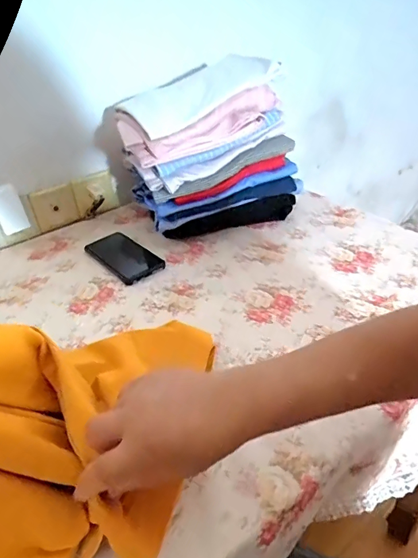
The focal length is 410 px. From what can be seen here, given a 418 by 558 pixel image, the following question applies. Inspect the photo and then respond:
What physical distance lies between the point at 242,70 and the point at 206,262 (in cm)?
31.3

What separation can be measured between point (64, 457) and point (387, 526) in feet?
3.261

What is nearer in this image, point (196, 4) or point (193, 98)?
point (193, 98)

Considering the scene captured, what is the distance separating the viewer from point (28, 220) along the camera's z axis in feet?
2.613

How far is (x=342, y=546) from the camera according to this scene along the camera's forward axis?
103.8cm

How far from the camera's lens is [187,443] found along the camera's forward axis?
302 mm

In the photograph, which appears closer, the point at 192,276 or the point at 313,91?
the point at 192,276

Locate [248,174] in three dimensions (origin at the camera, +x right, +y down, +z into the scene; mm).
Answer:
(71, -187, 733)

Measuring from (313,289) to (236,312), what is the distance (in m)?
0.124

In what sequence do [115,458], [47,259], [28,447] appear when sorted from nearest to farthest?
[115,458] < [28,447] < [47,259]

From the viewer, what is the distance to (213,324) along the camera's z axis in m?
0.564

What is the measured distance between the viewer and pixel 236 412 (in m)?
0.321

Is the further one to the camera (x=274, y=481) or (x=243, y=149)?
(x=243, y=149)

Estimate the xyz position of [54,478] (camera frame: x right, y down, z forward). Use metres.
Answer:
(-0.128, 0.166, 0.342)

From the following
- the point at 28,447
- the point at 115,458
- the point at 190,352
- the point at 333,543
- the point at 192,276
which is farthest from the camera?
the point at 333,543

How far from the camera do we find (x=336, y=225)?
768mm

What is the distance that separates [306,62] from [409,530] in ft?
3.724

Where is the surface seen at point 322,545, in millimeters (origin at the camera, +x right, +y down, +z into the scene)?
(289, 674, 1041)

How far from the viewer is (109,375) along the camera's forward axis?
438 mm

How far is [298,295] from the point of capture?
60.1 cm

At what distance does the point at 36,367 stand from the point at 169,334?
0.533 ft

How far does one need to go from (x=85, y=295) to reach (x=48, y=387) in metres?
0.270

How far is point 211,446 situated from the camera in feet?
1.018
